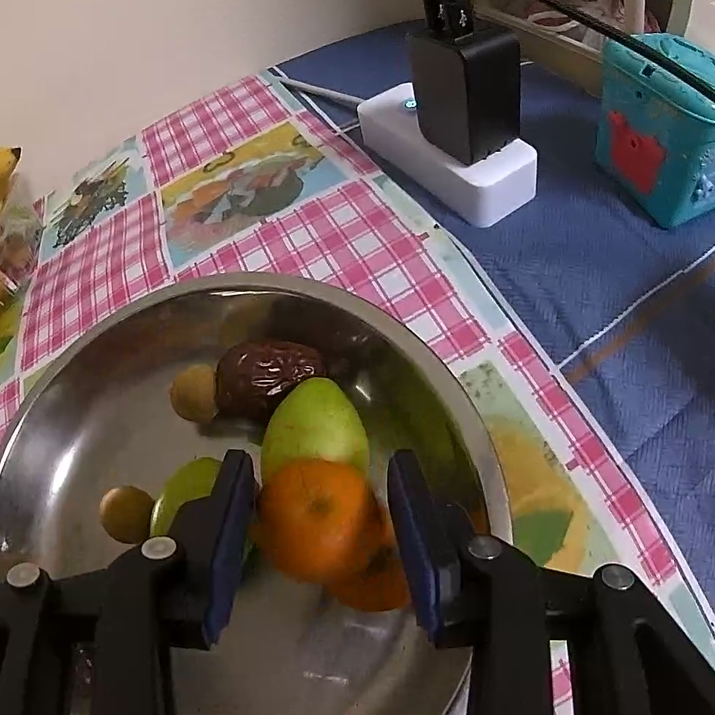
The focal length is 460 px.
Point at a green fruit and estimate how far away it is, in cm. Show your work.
Pixel: (316, 424)
Edge pixels: (265, 432), (362, 423)
Apparent size = √((362 − 265)² + (432 − 423)²) = 97 px
True size ≈ 3.3 cm
Distance from the camera = focal length × true size ÷ apparent size = 460 × 3.3 ÷ 97 = 15.6 cm
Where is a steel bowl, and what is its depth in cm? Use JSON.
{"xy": [316, 698], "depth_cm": 13.1}
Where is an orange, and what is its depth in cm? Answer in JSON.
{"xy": [316, 527], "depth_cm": 10.9}
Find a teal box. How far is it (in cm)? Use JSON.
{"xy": [666, 143], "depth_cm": 15.4}
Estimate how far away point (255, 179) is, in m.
0.284
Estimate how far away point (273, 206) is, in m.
0.254
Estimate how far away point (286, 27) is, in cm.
37.1
